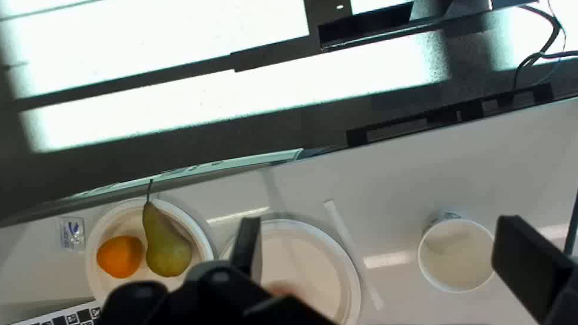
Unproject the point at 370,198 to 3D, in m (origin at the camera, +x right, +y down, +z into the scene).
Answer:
(0.116, 0.051, 0.616)

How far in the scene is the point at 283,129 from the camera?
5.136 ft

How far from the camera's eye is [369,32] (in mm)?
1419

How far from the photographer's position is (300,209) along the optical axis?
640 mm

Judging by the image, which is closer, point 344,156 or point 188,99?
point 344,156

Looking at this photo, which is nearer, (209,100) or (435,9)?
(435,9)

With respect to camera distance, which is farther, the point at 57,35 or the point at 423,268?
the point at 57,35

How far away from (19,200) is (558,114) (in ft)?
6.44

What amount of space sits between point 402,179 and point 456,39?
97.8cm

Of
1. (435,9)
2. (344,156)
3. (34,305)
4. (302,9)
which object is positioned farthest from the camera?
(302,9)

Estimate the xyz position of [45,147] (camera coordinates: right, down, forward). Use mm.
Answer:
(-984, -59, 1783)

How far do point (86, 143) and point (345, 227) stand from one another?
1.43 m

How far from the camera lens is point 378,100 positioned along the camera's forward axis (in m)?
1.48

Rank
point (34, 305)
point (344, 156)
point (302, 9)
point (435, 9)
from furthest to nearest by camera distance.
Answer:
point (302, 9), point (435, 9), point (34, 305), point (344, 156)

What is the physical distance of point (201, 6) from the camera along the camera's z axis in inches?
62.58

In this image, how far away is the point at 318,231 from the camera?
2.049 ft

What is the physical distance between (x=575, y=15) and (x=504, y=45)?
0.20m

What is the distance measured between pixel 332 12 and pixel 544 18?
64.8 centimetres

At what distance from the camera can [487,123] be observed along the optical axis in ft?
1.88

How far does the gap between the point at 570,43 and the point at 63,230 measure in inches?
55.96

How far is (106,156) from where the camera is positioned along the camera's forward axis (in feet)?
5.66

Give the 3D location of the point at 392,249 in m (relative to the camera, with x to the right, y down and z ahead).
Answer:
(0.149, 0.125, 0.615)

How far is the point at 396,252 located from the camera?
61.5 centimetres
